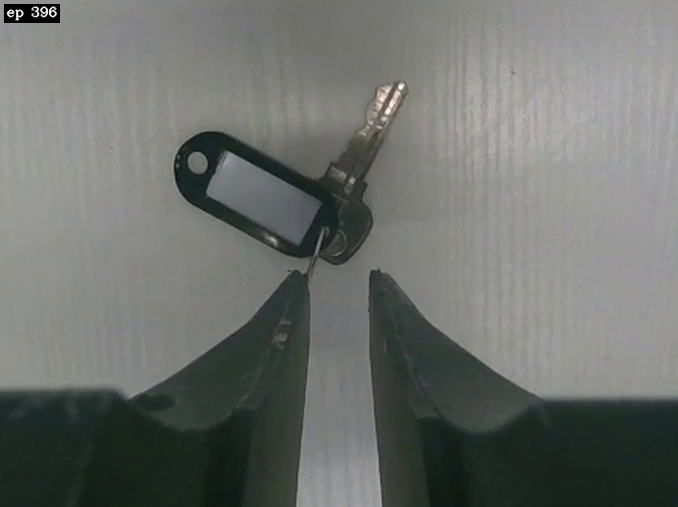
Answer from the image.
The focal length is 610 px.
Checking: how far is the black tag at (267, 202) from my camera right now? The photo places the black tag at (267, 202) at a depth of 166 mm.
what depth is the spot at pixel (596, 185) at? The spot at pixel (596, 185) appears at a camera distance of 161 mm.
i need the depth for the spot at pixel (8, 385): The range from the camera to the spot at pixel (8, 385) is 186 mm.
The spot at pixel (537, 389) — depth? From where the picture was taken, the spot at pixel (537, 389) is about 176 mm away.
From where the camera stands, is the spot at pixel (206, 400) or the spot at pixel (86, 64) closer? In this photo, of the spot at pixel (206, 400) and the spot at pixel (86, 64), the one closer to the camera is the spot at pixel (206, 400).
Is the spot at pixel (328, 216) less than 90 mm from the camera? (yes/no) No.
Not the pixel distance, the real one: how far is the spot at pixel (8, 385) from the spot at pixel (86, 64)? The actual distance between the spot at pixel (8, 385) and the spot at pixel (86, 64) is close to 100 mm.
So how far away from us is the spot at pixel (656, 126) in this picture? Relative to the camera, the spot at pixel (656, 126) sits at a depth of 156 mm.
